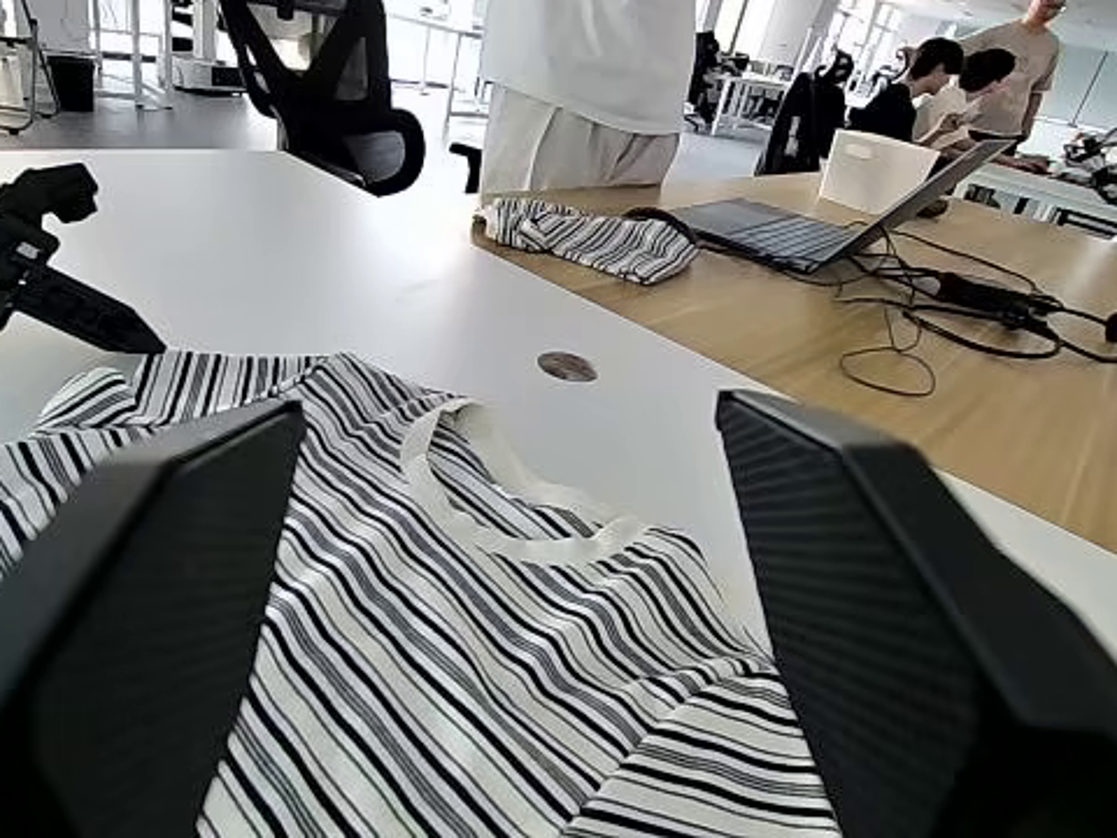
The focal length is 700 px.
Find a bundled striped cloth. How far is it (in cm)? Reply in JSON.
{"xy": [592, 240], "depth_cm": 72.9}
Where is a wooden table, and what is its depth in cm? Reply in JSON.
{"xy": [1104, 422], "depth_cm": 56.7}
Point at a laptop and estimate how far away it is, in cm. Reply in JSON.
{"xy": [778, 231], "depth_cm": 91.0}
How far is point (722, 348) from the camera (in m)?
0.583
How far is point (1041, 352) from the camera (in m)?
0.692
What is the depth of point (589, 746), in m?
0.242
